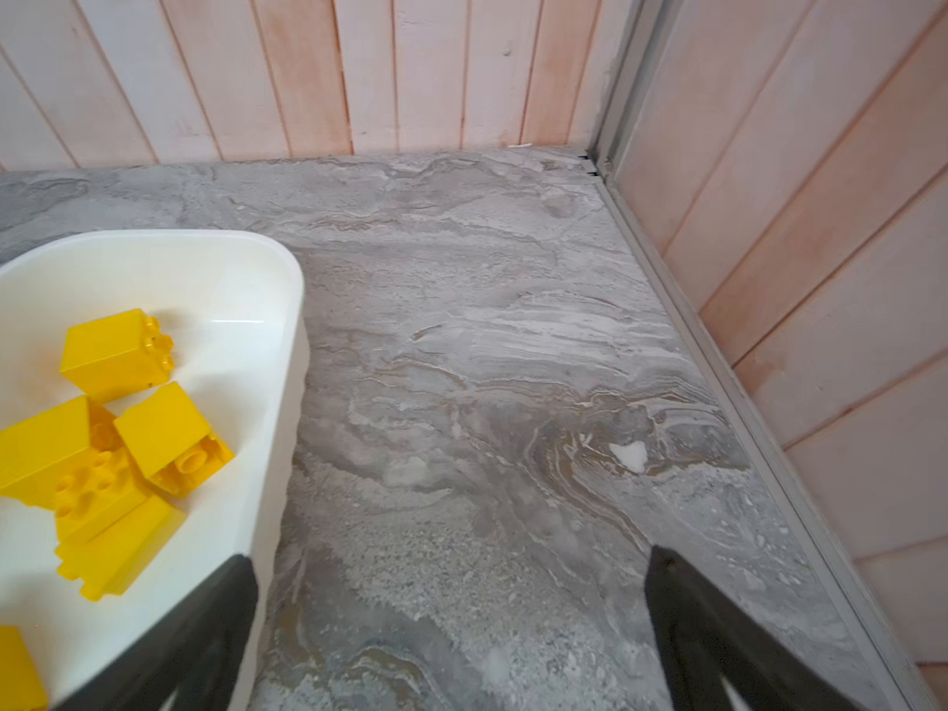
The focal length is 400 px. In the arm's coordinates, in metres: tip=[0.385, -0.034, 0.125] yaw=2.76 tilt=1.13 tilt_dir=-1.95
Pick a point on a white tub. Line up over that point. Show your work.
White tub: pixel (217, 285)
Going straight down, the gripper lands at: (439, 623)
Error right in the image ≈ -0.139 m
Error up in the image ≈ 0.164 m
Image right, in the arm's axes = (cos(yaw), sin(yaw)) = (cos(2.76), sin(2.76)) = (-0.928, 0.372)
Image up, in the arm's axes = (-sin(yaw), cos(yaw)) = (-0.372, -0.928)
Move = error right × image right + error up × image up = -0.139 × (-0.928, 0.372) + 0.164 × (-0.372, -0.928) = (0.068, -0.204) m
Target = tip + move = (0.385, -0.034) + (0.068, -0.204) = (0.453, -0.238) m
Length of the move = √(0.068² + (-0.204)²) = 0.215 m
Lined up already (within 0.02 m)? 0.215 ≥ 0.02, so no
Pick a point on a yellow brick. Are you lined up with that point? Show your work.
Yellow brick: pixel (178, 450)
Going straight down, the gripper lands at: (439, 623)
Error right in the image ≈ -0.127 m
Error up in the image ≈ 0.063 m
Image right, in the arm's axes = (cos(yaw), sin(yaw)) = (cos(2.76), sin(2.76)) = (-0.928, 0.372)
Image up, in the arm's axes = (-sin(yaw), cos(yaw)) = (-0.372, -0.928)
Move = error right × image right + error up × image up = -0.127 × (-0.928, 0.372) + 0.063 × (-0.372, -0.928) = (0.094, -0.106) m
Target = tip + move = (0.385, -0.034) + (0.094, -0.106) = (0.479, -0.140) m
Length of the move = √(0.094² + (-0.106)²) = 0.142 m
Lined up (within 0.02 m)? 0.142 ≥ 0.02, so no
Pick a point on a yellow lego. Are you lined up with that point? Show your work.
Yellow lego: pixel (114, 359)
Going straight down, the gripper lands at: (439, 623)
Error right in the image ≈ -0.182 m
Error up in the image ≈ 0.115 m
Image right, in the arm's axes = (cos(yaw), sin(yaw)) = (cos(2.76), sin(2.76)) = (-0.928, 0.372)
Image up, in the arm's axes = (-sin(yaw), cos(yaw)) = (-0.372, -0.928)
Move = error right × image right + error up × image up = -0.182 × (-0.928, 0.372) + 0.115 × (-0.372, -0.928) = (0.126, -0.174) m
Target = tip + move = (0.385, -0.034) + (0.126, -0.174) = (0.511, -0.208) m
Length of the move = √(0.126² + (-0.174)²) = 0.215 m
Lined up (within 0.02 m)? 0.215 ≥ 0.02, so no
